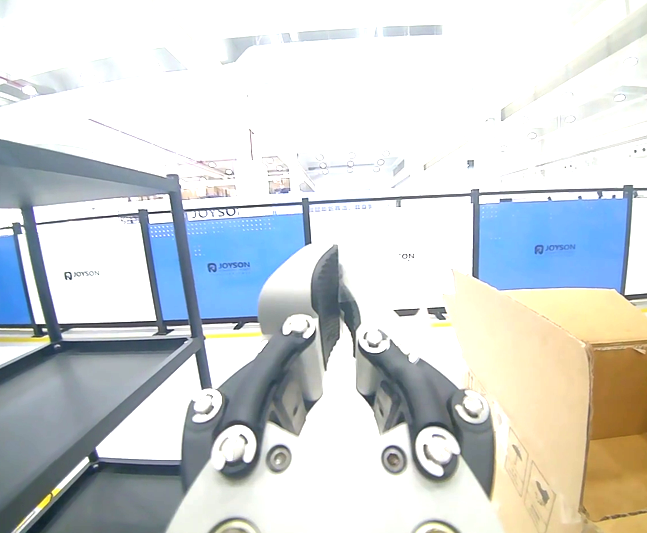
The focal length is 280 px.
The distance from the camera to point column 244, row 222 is 243 cm.
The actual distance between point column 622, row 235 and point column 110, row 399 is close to 354 cm.
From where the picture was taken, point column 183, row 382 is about 178 cm away.
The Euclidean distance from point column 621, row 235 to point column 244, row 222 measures 340 cm.
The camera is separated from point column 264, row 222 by 241 cm.
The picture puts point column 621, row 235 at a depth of 218 cm.
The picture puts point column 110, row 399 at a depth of 40 cm.
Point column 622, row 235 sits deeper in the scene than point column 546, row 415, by 200 cm.
